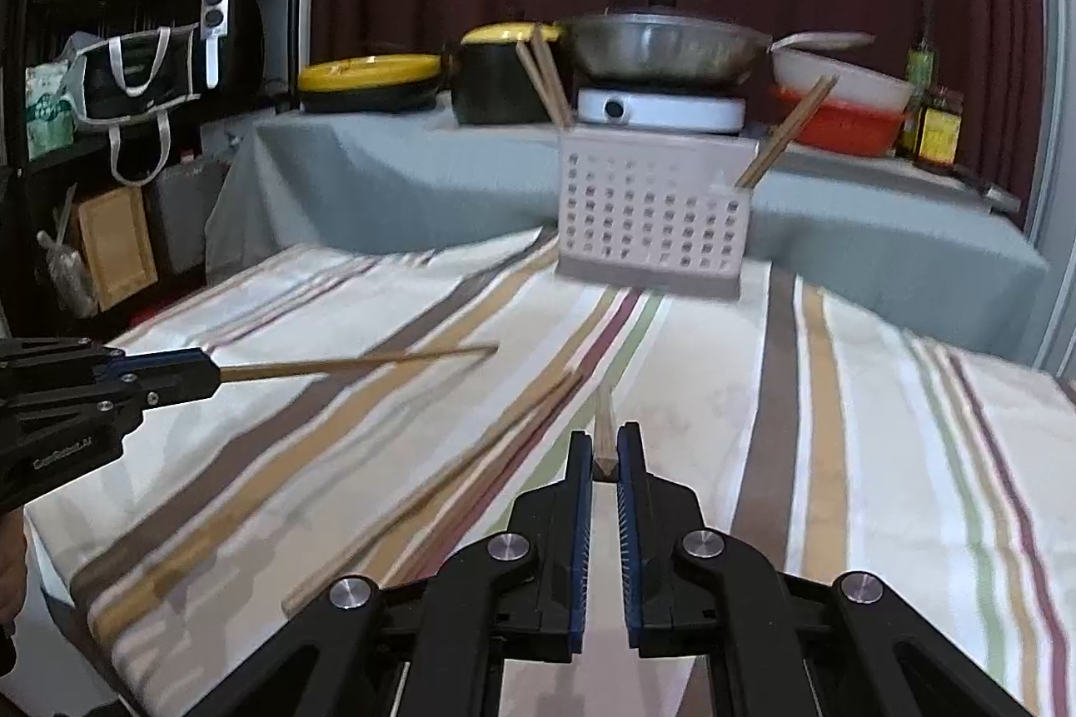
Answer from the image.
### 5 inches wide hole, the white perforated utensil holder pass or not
no

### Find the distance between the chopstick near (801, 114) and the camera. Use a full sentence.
The depth at the chopstick near (801, 114) is 14.3 inches.

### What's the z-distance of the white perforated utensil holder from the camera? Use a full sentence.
The camera is separated from the white perforated utensil holder by 18.4 inches.

